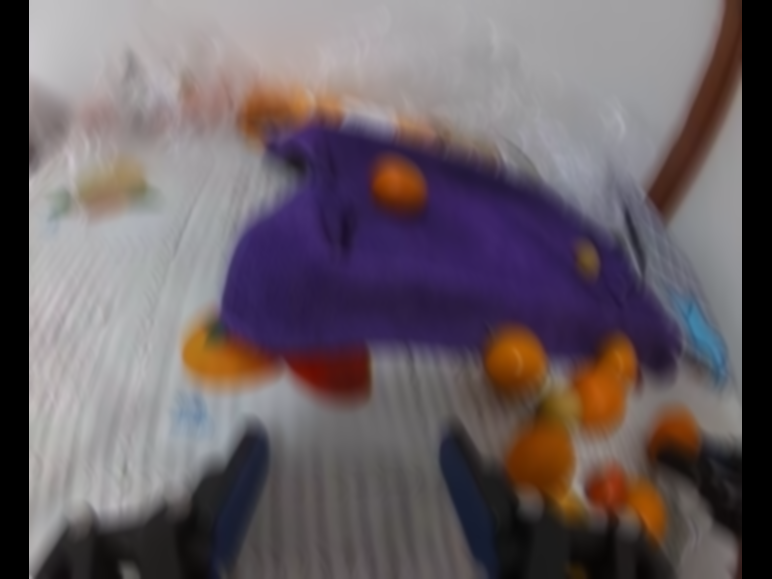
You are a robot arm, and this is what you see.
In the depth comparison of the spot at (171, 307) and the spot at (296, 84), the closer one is the spot at (171, 307).
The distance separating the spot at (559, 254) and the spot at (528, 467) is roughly 9.5 inches.
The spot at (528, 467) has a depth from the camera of 4.7 inches.
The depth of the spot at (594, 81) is 17.9 inches.
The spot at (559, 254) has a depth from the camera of 12.2 inches.
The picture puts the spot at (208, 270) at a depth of 6.5 inches.
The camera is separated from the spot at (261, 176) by 10.0 inches.
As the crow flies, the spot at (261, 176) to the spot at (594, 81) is 22.3 inches.
